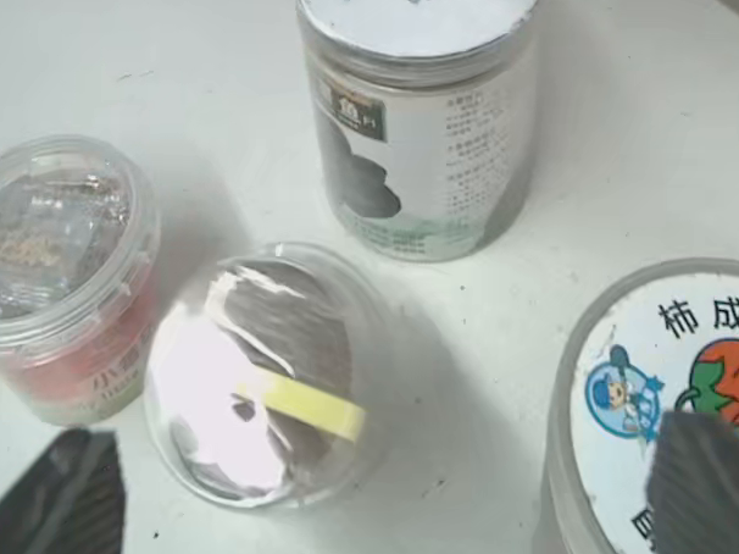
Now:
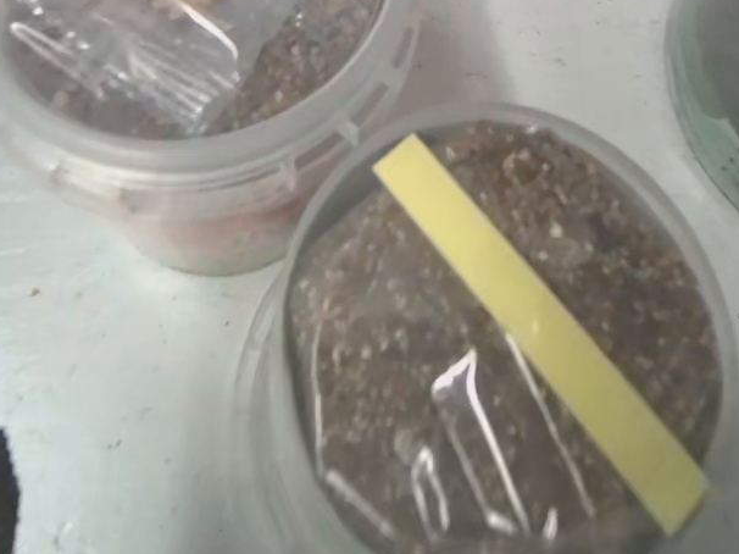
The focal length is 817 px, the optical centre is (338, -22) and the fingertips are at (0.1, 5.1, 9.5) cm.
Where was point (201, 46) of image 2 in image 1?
[46, 271]
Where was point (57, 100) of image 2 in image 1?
out of view
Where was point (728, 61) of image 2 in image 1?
[333, 173]
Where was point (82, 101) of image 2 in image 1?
out of view
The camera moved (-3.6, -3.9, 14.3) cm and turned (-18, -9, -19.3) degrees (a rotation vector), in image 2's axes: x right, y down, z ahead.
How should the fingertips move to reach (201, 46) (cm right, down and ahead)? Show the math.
Same point in image 1: (46, 271)
Lens distortion: small, but non-square pixels can throw off triangulation
Depth ≈ 11.8 cm
Right of the camera = (x - centre x) × depth / focal length = (201 - 338) × 11.8 / 817 = -2.0 cm
Down from the camera = (y - centre y) × depth / focal length = (46 - (-22)) × 11.8 / 817 = 1.0 cm
Offset = (right, down, depth) - fingertips = (-2.0, 1.0, 11.8) - (0.1, 5.1, 9.5) = (-2.1, -4.1, 2.3) cm
Is that point where the fingertips would close? no
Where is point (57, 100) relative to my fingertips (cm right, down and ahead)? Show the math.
Same point in image 1: out of view, so can't triangulate
Depth ≈ 11.1 cm
Right of the camera = (x - centre x) × depth / focal length = (57 - 338) × 11.1 / 817 = -3.8 cm
Down from the camera = (y - centre y) × depth / focal length = (100 - (-22)) × 11.1 / 817 = 1.7 cm
Offset = (right, down, depth) - fingertips = (-3.8, 1.7, 11.1) - (0.1, 5.1, 9.5) = (-3.9, -3.4, 1.6) cm
Is that point where the fingertips would close? no
